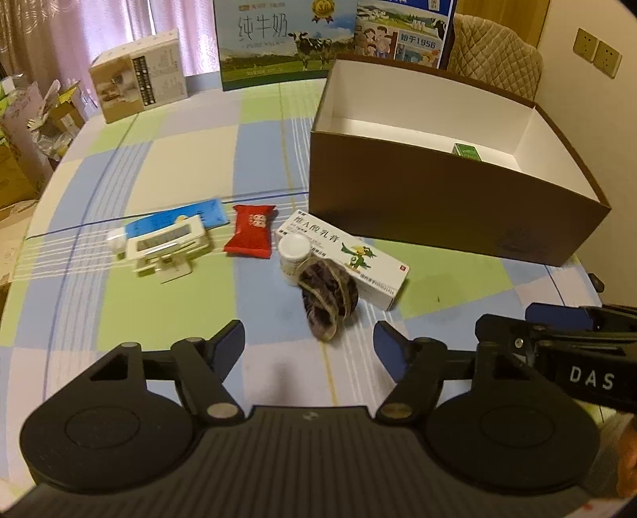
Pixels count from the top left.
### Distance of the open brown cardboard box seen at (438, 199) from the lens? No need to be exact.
Roughly 250 millimetres

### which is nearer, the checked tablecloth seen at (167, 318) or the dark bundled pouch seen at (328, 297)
The dark bundled pouch

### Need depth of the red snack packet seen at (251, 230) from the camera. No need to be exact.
Roughly 290 millimetres

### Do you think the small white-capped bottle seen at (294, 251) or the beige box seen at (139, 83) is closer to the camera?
The small white-capped bottle

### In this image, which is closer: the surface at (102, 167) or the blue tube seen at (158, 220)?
The blue tube seen at (158, 220)

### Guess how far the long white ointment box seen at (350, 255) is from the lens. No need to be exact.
Roughly 265 millimetres

